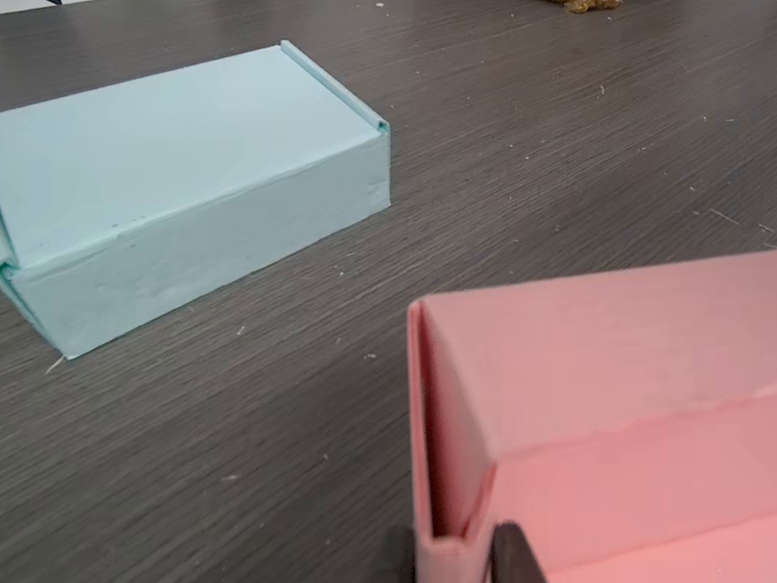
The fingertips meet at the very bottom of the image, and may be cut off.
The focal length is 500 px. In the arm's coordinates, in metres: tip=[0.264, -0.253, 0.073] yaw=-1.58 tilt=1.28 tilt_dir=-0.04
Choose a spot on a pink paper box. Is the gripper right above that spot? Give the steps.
Pink paper box: at (730, 565)
Where the gripper would land: (445, 560)
Offset right in the picture ~ 0.092 m
Offset up in the picture ~ 0.018 m
Picture right, in the arm's axes = (cos(yaw), sin(yaw)) = (cos(-1.58), sin(-1.58)) = (-0.009, -1.000)
Picture up, in the arm's axes = (-sin(yaw), cos(yaw)) = (1.000, -0.009)
Move = offset right * picture right + offset up * picture up = 0.092 * (-0.009, -1.000) + 0.018 * (1.000, -0.009) = (0.017, -0.092) m
Target = tip + move = (0.264, -0.253) + (0.017, -0.092) = (0.281, -0.345) m
Length of the move = sqrt(0.017**2 + (-0.092)**2) = 0.094 m
Lined up (within 0.02 m)? 0.094 >= 0.02, so no
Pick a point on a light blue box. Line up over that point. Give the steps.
Light blue box: at (138, 189)
Where the gripper would land: (445, 560)
Offset right in the picture ~ -0.114 m
Offset up in the picture ~ 0.125 m
Picture right, in the arm's axes = (cos(yaw), sin(yaw)) = (cos(-1.58), sin(-1.58)) = (-0.009, -1.000)
Picture up, in the arm's axes = (-sin(yaw), cos(yaw)) = (1.000, -0.009)
Move = offset right * picture right + offset up * picture up = -0.114 * (-0.009, -1.000) + 0.125 * (1.000, -0.009) = (0.126, 0.113) m
Target = tip + move = (0.264, -0.253) + (0.126, 0.113) = (0.390, -0.140) m
Length of the move = sqrt(0.126**2 + 0.113**2) = 0.169 m
Lined up before moving (within 0.02 m)? 0.169 >= 0.02, so no
